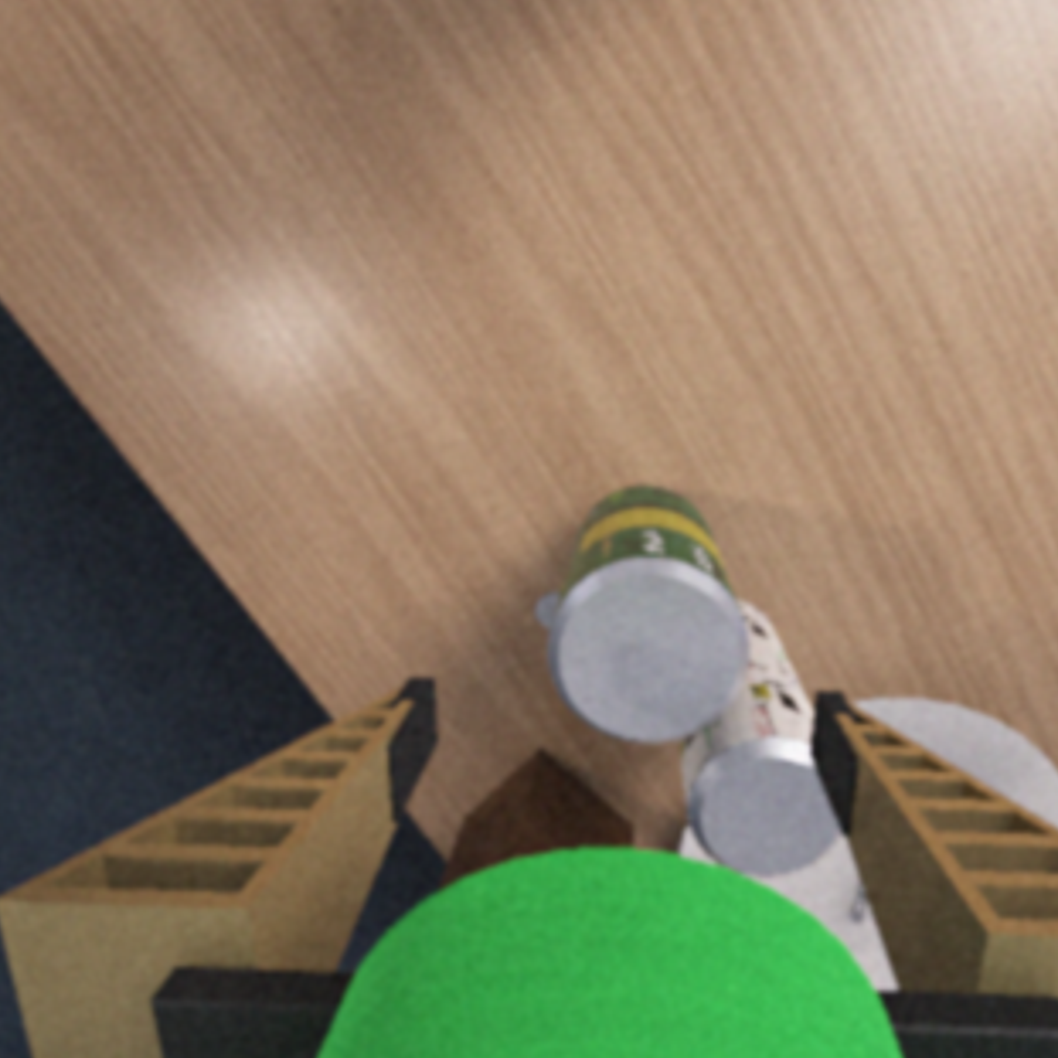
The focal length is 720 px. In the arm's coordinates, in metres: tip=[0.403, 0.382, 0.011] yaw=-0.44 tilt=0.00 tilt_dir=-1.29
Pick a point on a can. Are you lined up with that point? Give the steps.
Can: pixel (648, 620)
Going straight down, the gripper lands at: (626, 636)
Gap right in the picture: about 0.006 m
Gap up in the picture: about 0.005 m
Picture right, in the arm's axes = (cos(yaw), sin(yaw)) = (cos(-0.44), sin(-0.44)) = (0.905, -0.426)
Picture up, in the arm's axes = (-sin(yaw), cos(yaw)) = (0.426, 0.905)
Move = gap right * picture right + gap up * picture up = 0.006 * (0.905, -0.426) + 0.005 * (0.426, 0.905) = (0.008, 0.002) m
New position = tip + move = (0.403, 0.382) + (0.008, 0.002) = (0.411, 0.384) m
Length of the move = sqrt(0.008^2 + 0.002^2) = 0.008 m
Lined up (within 0.02 m)? 0.008 < 0.02, so yes
